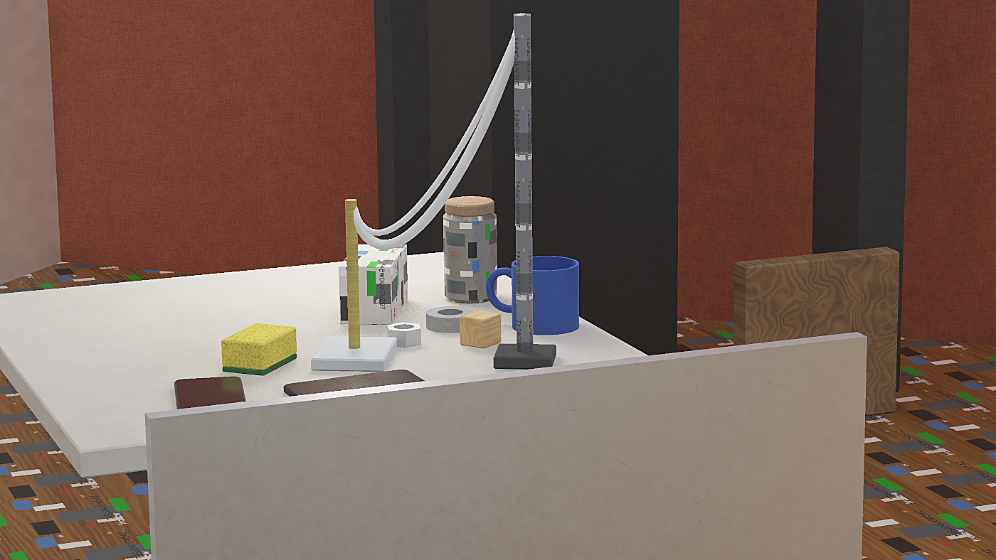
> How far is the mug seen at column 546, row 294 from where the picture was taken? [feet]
9.8 ft
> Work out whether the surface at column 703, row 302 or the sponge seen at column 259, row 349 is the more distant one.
The surface at column 703, row 302
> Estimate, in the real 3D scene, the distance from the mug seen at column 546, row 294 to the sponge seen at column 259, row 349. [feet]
1.2 ft
